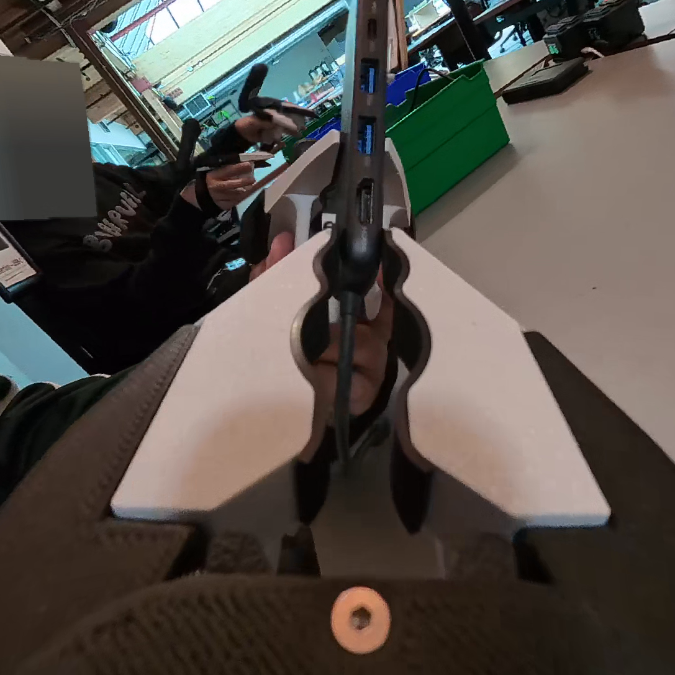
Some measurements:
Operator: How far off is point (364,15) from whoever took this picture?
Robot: Roughly 14.2 cm
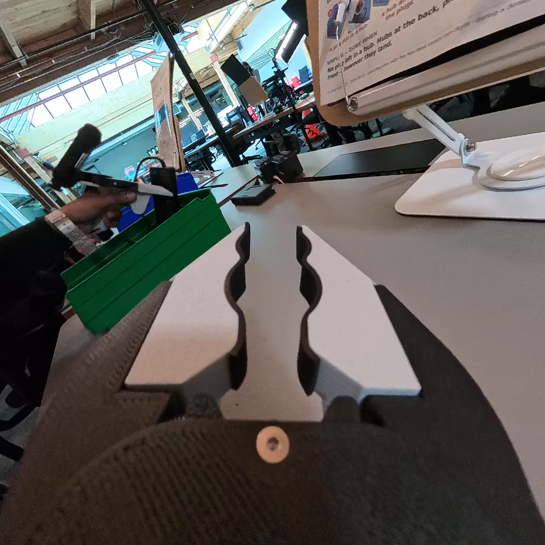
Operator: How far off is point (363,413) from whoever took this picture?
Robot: Roughly 6.7 cm
